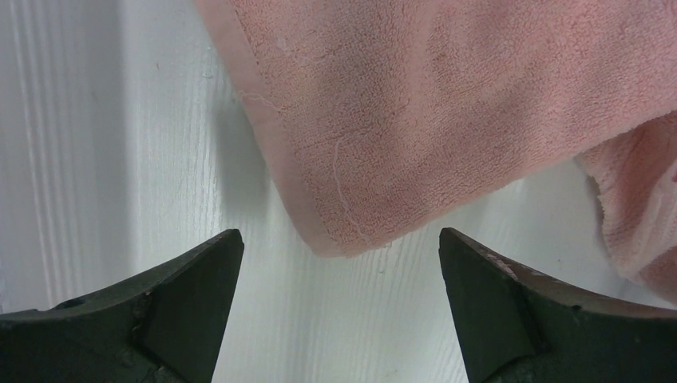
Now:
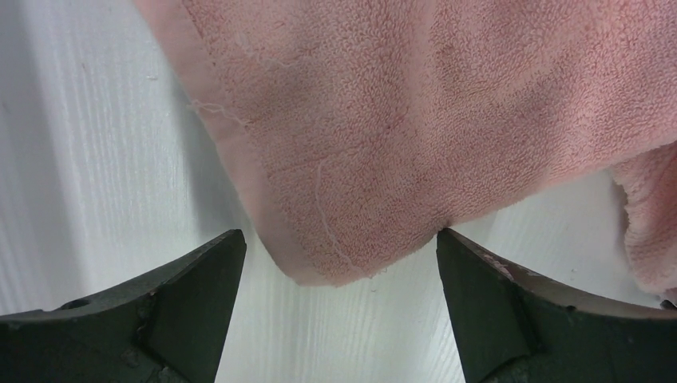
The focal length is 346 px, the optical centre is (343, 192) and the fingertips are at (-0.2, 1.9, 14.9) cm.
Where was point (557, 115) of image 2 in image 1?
[531, 110]
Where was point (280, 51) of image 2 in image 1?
[311, 51]
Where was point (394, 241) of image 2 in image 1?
[398, 215]
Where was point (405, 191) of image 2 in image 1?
[408, 173]
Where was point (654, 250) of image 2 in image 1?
[626, 236]
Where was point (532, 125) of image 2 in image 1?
[512, 118]
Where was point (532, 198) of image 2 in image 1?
[518, 184]
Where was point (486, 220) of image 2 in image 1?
[479, 209]
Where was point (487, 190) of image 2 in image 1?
[476, 171]
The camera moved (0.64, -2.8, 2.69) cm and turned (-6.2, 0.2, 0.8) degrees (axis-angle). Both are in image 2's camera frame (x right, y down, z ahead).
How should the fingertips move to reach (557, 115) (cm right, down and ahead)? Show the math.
Match in image 1: (531, 110)
Lens distortion: small
With the camera's turn undone = (531, 110) rotated by (6.2, -0.2, -0.8) degrees = (534, 67)
Parallax in y = 67 - 115 = -48 px
Pixels from centre = 67 - 192 = -125 px
Depth = (focal length * move down - pixels from centre * move ahead) / parallax = (346 * (-2.8) - (-125) * 2.69) / (-48) = (-968.8 - (-336.25)) / (-48) = -632.55 / (-48) = 13.2 cm
Right of the camera = (x - centre x) * depth / focal length = (557 - 343) * 13.2 / 346 = 8.2 cm
Down from the camera = (y - centre y) * depth / focal length = (115 - 192) * 13.2 / 346 = -2.9 cm
Offset = (right, down, depth) - fingertips = (8.2, -2.9, 13.2) - (-0.2, 1.9, 14.9) = (8.4, -4.8, -1.7) cm
Would the fingertips close on that exact spot? no
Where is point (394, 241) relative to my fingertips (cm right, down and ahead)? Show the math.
Match in image 1: (398, 215)
Lens distortion: small
With the camera's turn undone = (398, 215) rotated by (6.2, -0.2, -0.8) degrees = (397, 177)
Parallax in y = 177 - 241 = -64 px
Pixels from centre = 177 - 192 = -15 px
Depth = (focal length * move down - pixels from centre * move ahead) / parallax = (346 * (-2.8) - (-15) * 2.69) / (-64) = (-968.8 - (-40.35)) / (-64) = -928.45 / (-64) = 14.5 cm
Right of the camera = (x - centre x) * depth / focal length = (394 - 343) * 14.5 / 346 = 2.1 cm
Down from the camera = (y - centre y) * depth / focal length = (241 - 192) * 14.5 / 346 = 2.1 cm
Offset = (right, down, depth) - fingertips = (2.1, 2.1, 14.5) - (-0.2, 1.9, 14.9) = (2.3, 0.2, -0.4) cm
Would the fingertips close on that exact spot? maybe
